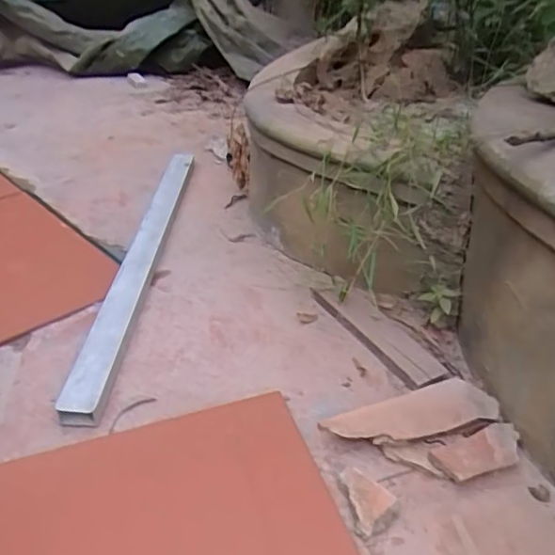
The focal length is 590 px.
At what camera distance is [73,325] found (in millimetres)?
906

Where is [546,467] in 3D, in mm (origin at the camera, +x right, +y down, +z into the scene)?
(297, 210, 650)

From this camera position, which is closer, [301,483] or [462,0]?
[301,483]

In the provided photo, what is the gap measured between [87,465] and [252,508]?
194 millimetres

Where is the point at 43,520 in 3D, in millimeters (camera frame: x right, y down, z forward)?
(-240, 250, 604)

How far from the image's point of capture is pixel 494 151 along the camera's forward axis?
64.5cm

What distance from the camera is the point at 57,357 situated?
2.785 ft

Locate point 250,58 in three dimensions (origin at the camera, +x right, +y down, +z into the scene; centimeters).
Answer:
(-9.8, -79.6, 213.9)

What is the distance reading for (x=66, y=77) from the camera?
7.978 ft

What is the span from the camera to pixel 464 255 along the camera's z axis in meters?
0.823

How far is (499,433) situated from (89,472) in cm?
46.9

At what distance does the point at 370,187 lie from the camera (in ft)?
2.795

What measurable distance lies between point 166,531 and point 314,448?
0.188m

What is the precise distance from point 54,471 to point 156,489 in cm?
11.9

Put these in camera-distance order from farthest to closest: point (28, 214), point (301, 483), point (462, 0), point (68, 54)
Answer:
point (68, 54) > point (462, 0) > point (28, 214) > point (301, 483)

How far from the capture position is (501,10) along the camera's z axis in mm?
1172

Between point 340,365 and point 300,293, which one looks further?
point 300,293

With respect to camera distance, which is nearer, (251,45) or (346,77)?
(346,77)

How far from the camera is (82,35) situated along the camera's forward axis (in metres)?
2.516

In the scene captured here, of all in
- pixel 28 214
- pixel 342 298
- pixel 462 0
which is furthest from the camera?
pixel 462 0

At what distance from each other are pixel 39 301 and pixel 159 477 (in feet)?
1.589

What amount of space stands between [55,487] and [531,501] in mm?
514

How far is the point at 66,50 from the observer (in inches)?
99.41
